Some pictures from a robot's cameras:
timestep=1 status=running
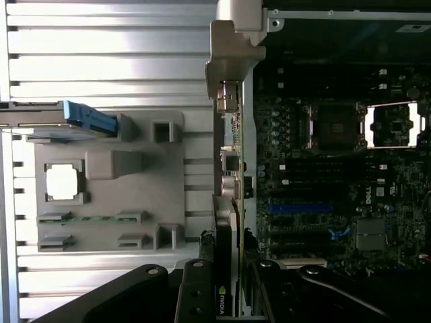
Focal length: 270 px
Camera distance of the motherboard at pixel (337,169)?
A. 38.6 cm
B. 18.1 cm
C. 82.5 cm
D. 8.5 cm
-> A
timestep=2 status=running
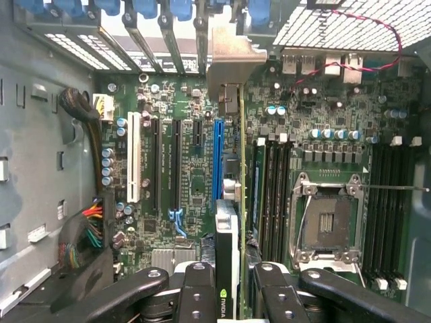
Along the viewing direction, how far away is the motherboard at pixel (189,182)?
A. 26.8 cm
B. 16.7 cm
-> A
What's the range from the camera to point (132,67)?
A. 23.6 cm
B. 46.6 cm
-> A
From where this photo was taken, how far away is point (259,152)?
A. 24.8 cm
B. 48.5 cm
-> A
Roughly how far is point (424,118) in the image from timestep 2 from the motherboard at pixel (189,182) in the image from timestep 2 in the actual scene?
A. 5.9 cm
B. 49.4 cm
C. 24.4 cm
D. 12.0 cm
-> C
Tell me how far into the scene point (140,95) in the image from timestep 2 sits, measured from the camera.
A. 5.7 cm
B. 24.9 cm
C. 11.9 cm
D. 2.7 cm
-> B
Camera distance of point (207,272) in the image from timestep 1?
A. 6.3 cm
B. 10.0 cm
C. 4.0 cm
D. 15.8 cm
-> B
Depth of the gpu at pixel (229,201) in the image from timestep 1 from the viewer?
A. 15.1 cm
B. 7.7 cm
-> A
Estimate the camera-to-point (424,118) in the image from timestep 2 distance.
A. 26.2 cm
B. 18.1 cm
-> A
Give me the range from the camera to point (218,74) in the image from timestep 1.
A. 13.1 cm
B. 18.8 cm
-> A
